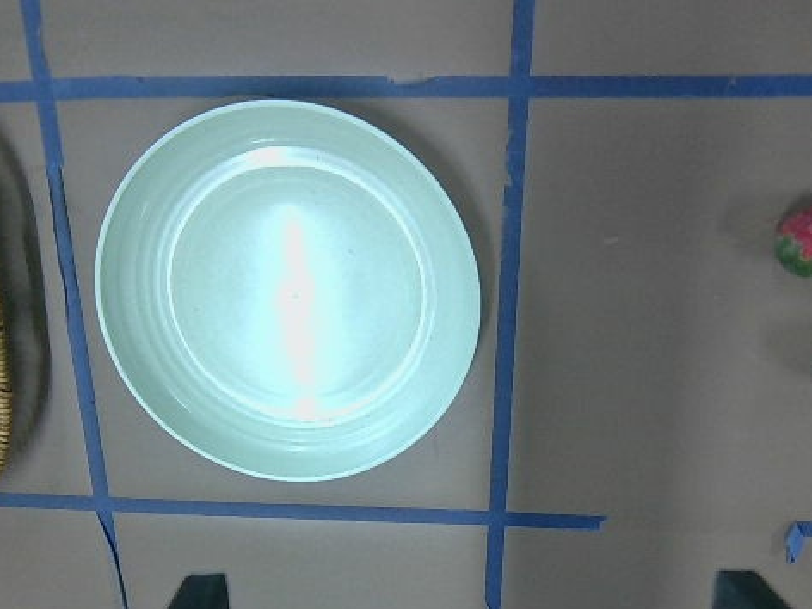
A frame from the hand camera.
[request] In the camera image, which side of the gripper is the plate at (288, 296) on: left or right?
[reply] left
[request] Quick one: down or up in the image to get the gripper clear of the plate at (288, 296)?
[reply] down
